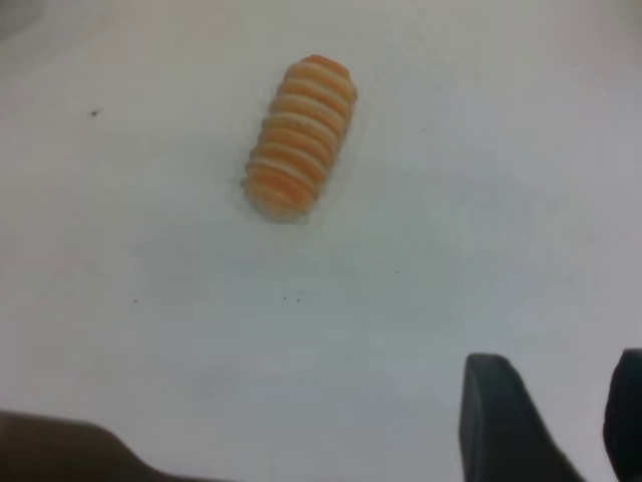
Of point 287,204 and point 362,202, point 362,202 is lower.
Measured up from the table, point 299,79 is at 1.5 inches.
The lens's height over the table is 16.5 inches.
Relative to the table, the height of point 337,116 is 1.3 inches.
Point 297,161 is 1.6 inches above the table.
